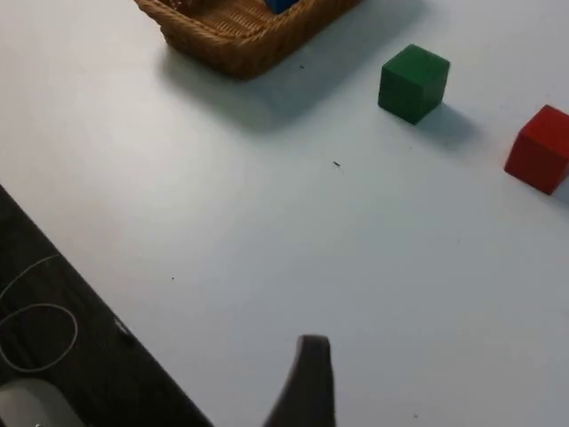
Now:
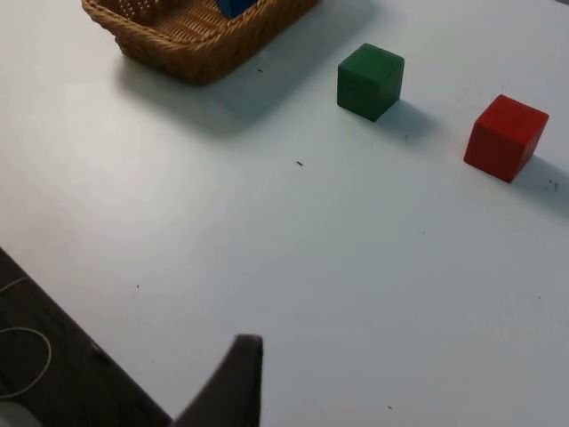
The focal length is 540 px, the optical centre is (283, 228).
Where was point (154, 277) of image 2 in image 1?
[189, 268]
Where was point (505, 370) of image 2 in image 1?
[536, 385]
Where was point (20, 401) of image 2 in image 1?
[45, 377]
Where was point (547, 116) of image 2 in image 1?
out of view
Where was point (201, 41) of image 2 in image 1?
[246, 36]
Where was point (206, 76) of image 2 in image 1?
[248, 70]
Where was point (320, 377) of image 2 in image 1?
[348, 379]
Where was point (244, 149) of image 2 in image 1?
[283, 145]
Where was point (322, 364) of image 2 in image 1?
[351, 366]
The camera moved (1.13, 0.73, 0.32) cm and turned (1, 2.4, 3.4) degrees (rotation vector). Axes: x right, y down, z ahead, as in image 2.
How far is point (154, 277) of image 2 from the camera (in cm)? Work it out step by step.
In image 1: (189, 268)
Lens distortion: small
With the camera's turn undone = (189, 268) rotated by (-1, -2.4, -3.4) degrees = (168, 284)
Disparity in x = 168 - 154 = 14 px
Pixels from centre = 168 - 283 = -115 px
Depth = (focal length · move right - pixels from centre · move ahead) / disparity = (540 · 1.13 - (-115) · 0.32) / 14 = (610.2 - (-36.8)) / 14 = 647 / 14 = 46.2 cm
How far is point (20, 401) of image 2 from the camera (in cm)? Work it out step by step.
In image 1: (45, 377)
Lens distortion: small
With the camera's turn undone = (45, 377) rotated by (-1, -2.4, -3.4) degrees = (26, 405)
Disparity in x = 26 - 20 = 6 px, too small to triangulate
Estimated depth ≈ 119.2 cm
